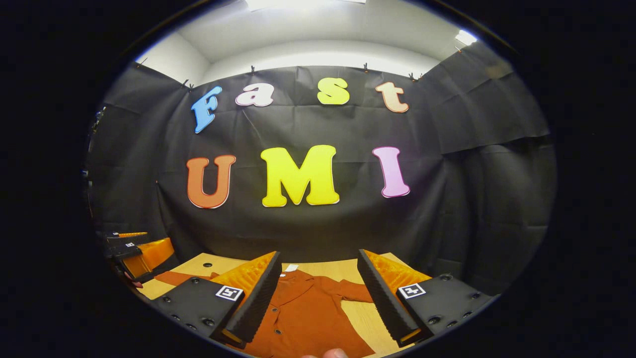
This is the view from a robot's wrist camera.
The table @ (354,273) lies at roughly 611 mm from the camera.
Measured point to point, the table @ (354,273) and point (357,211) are 352 mm apart.
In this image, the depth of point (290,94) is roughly 838 mm.
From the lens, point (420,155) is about 854 mm away.
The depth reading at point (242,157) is 743 mm.
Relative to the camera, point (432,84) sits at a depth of 797 mm.
